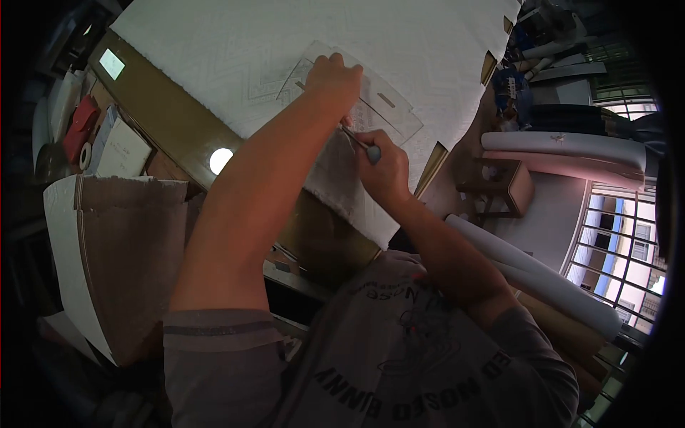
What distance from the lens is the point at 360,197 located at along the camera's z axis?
40.1 cm

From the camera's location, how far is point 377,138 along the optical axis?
302 mm

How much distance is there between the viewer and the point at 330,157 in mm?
385

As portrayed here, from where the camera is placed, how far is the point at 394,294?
29.3 centimetres

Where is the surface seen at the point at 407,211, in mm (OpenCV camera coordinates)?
(100, 4, 309)

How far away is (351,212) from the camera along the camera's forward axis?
1.311 ft

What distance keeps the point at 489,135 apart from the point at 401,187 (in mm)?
1664

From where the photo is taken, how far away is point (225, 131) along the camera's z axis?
13.49 inches

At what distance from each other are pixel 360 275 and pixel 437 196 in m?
1.214

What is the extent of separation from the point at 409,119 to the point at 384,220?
0.690ft

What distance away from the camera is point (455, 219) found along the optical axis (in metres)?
1.401

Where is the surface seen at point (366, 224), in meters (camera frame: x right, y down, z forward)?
(0.052, 0.029, 0.408)

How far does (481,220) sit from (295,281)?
1.627 meters

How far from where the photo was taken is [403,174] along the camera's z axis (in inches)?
12.41

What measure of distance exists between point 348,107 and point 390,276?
0.277m

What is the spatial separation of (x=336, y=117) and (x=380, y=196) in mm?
137

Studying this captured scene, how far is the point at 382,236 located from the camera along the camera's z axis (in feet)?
1.368

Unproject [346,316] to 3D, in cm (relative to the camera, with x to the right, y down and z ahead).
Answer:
(1.0, 13.9, 25.7)
